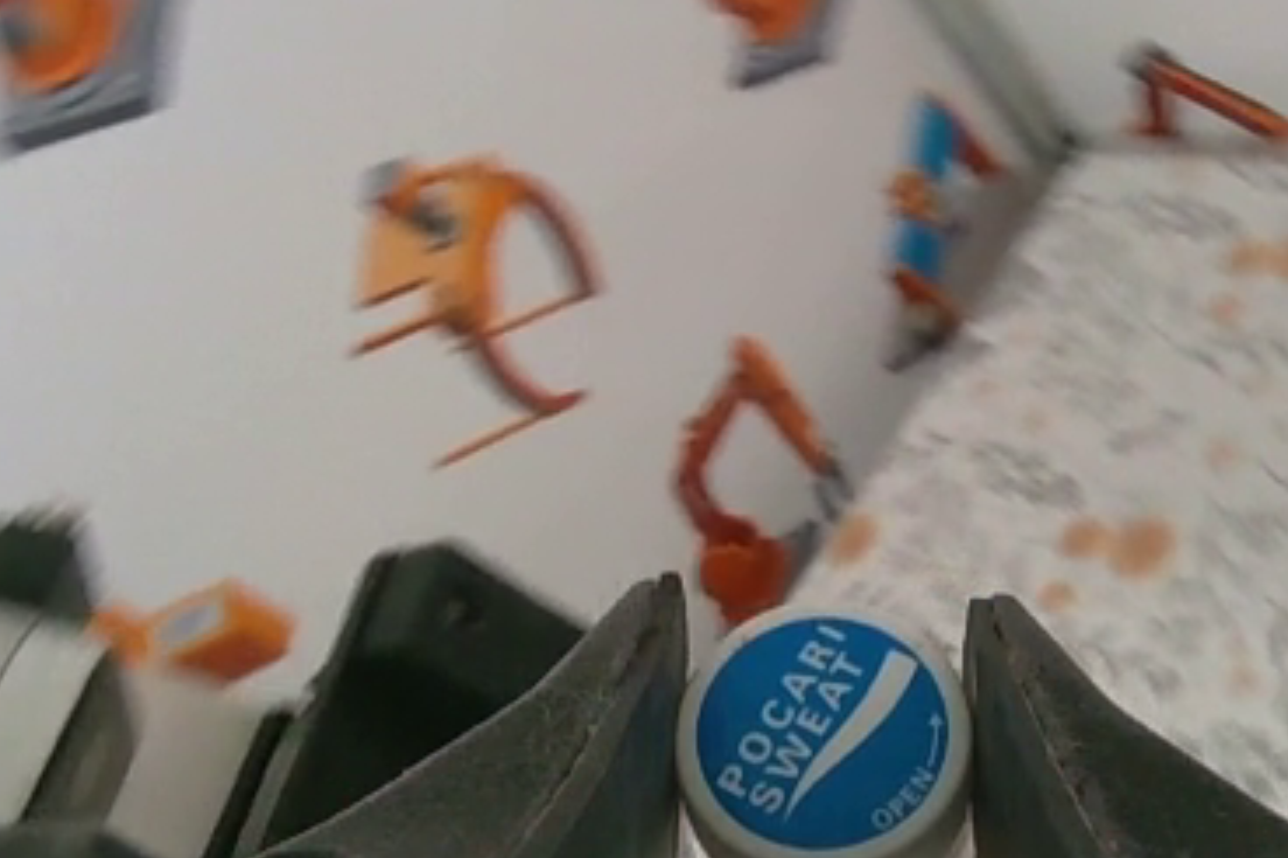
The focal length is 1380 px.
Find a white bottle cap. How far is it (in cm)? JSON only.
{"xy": [827, 726], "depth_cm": 13.0}
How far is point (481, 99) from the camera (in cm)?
78.6
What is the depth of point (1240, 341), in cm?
79.8
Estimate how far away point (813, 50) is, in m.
0.920
